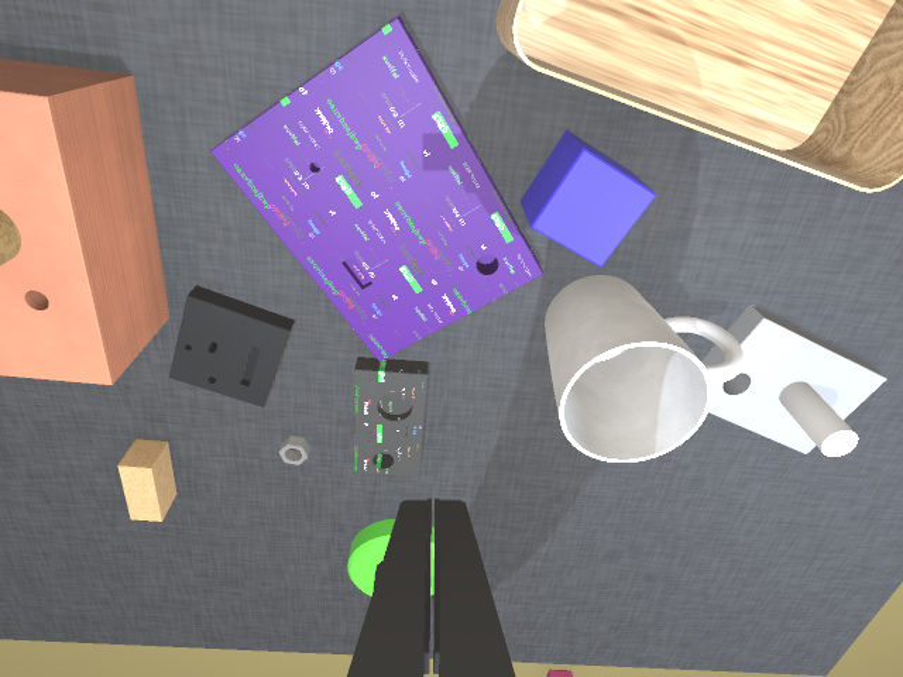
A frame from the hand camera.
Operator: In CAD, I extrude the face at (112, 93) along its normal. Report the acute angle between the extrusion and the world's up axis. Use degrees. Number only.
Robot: 90
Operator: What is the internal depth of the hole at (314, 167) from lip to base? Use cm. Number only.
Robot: 1.1
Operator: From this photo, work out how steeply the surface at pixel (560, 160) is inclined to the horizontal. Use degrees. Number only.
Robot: 90
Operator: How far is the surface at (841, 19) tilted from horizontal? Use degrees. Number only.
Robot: 0
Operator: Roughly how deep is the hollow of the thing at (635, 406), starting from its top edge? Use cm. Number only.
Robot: 9.1
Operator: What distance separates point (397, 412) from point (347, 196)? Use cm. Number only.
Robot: 16.4
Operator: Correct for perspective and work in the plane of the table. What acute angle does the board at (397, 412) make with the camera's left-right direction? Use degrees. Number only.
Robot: 85
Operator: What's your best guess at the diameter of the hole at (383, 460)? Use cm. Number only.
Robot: 1.6
